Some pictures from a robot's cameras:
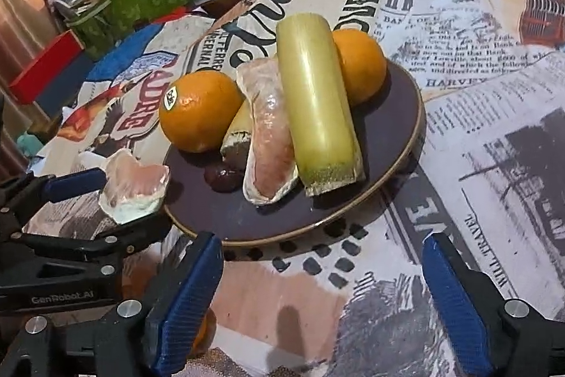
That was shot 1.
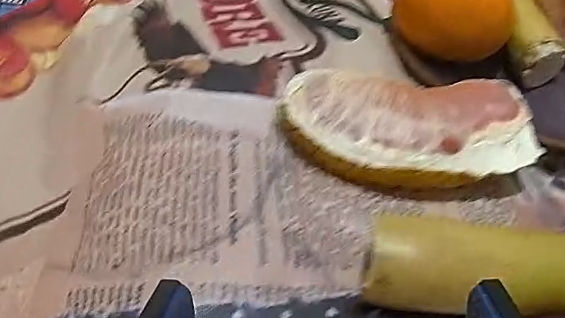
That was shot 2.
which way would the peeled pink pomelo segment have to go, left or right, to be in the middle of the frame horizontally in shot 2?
Left

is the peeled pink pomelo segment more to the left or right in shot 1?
Left

